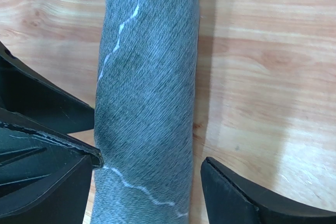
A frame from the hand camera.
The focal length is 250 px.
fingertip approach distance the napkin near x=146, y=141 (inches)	0.7
